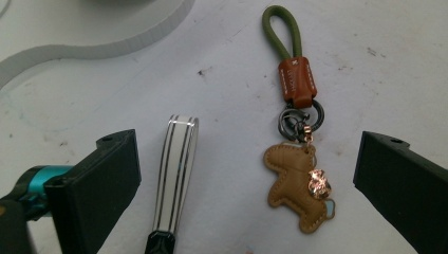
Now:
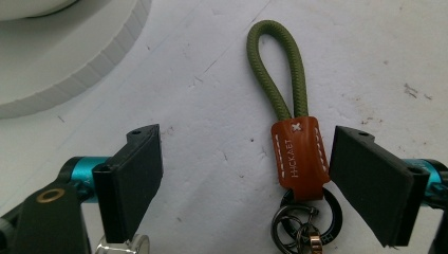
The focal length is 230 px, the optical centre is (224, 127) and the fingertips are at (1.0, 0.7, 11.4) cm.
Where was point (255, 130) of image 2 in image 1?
[267, 70]
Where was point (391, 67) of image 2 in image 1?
[359, 37]
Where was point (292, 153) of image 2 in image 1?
[292, 77]
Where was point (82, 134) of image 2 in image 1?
[151, 70]
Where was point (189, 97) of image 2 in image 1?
[223, 50]
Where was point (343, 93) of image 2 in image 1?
[327, 51]
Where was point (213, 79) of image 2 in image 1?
[239, 40]
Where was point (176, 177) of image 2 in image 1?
[214, 96]
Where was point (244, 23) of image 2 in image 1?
[260, 8]
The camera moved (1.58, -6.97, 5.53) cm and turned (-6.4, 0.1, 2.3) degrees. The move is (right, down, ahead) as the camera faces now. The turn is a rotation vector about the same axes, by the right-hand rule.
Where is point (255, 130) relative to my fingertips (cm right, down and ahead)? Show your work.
In image 1: (267, 70)
Lens distortion: small
With the camera's turn undone = (267, 70) rotated by (6.4, -0.1, -2.3) degrees = (265, 40)
Shift in y = 40 - 130 = -90 px
Pixels from centre = 40 - 127 = -87 px
Depth = (focal length × move down - pixels from centre × move ahead) / shift = (230 × (-6.97) - (-87) × 5.53) / (-90) = (-1603.1 - (-481.11)) / (-90) = -1121.99 / (-90) = 12.5 cm
Right of the camera = (x - centre x) × depth / focal length = (255 - 224) × 12.5 / 230 = 1.7 cm
Down from the camera = (y - centre y) × depth / focal length = (130 - 127) × 12.5 / 230 = 0.2 cm
From the fingertips = (right, down, depth) - fingertips = (1.7, 0.2, 12.5) - (1.0, 0.7, 11.4) = (0.7, -0.5, 1.1) cm
Between the fingers? maybe
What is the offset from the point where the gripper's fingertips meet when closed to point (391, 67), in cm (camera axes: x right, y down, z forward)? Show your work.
In image 1: (359, 37)
Lens distortion: small
With the camera's turn undone = (359, 37) rotated by (6.4, -0.1, -2.3) degrees = (361, 0)
Shift in y = 0 - 67 = -67 px
Pixels from centre = 0 - 127 = -127 px
Depth = (focal length × move down - pixels from centre × move ahead) / shift = (230 × (-6.97) - (-127) × 5.53) / (-67) = (-1603.1 - (-702.31)) / (-67) = -900.79 / (-67) = 13.4 cm
Right of the camera ≈ 9.9 cm
Down from the camera ≈ -3.5 cm
From the fingertips = (right, down, depth) - fingertips = (9.9, -3.5, 13.4) - (1.0, 0.7, 11.4) = (8.9, -4.2, 2.0) cm
Between the fingers? no
